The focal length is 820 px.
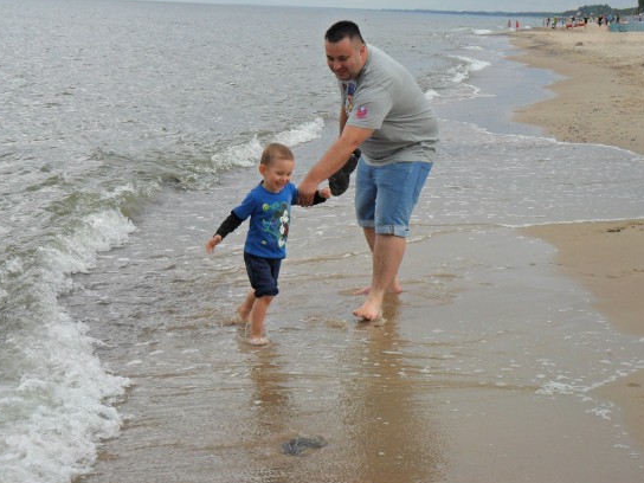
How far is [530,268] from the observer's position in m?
6.23

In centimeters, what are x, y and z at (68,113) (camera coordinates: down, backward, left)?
(-282, -1796, 558)

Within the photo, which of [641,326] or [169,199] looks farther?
[169,199]

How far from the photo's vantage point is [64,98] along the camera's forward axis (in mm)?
20804

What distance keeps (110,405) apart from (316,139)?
437 inches

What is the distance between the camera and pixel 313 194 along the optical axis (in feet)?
15.7

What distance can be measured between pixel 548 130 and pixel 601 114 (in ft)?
7.96

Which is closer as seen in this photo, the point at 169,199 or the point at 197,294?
the point at 197,294

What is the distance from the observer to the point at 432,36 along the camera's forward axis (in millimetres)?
75015

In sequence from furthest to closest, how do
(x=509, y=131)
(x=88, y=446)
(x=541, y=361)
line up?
(x=509, y=131)
(x=541, y=361)
(x=88, y=446)

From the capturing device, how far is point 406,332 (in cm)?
504

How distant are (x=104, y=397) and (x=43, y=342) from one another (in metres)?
0.93

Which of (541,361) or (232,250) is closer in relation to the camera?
(541,361)

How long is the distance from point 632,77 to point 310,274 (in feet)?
71.7

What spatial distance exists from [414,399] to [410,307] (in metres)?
1.59

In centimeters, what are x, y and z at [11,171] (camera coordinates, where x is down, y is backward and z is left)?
(-96, -1112, 423)

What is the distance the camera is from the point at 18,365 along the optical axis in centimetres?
446

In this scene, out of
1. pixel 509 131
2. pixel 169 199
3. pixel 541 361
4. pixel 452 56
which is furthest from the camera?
pixel 452 56

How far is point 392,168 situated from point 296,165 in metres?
6.65

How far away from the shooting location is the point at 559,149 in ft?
40.7

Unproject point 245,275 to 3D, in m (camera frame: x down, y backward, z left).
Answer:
(0.27, -6.46, 0.60)

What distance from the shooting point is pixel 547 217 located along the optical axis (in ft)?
26.3

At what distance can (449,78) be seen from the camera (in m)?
28.0
